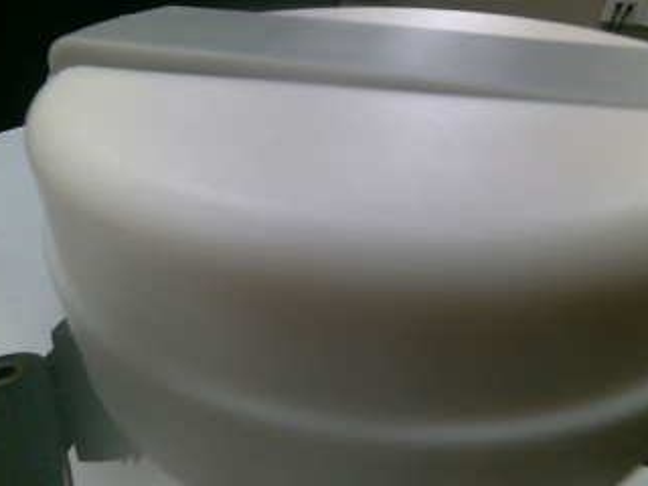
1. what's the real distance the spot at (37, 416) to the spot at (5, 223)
Just about 10.1 inches.
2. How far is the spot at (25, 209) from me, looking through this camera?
Estimated at 10.6 inches.
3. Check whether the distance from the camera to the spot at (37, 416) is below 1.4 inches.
nope
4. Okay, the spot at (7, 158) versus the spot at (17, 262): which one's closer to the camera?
It's the spot at (17, 262).
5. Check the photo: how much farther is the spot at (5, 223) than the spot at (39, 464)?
The spot at (5, 223) is farther by 8.2 inches.
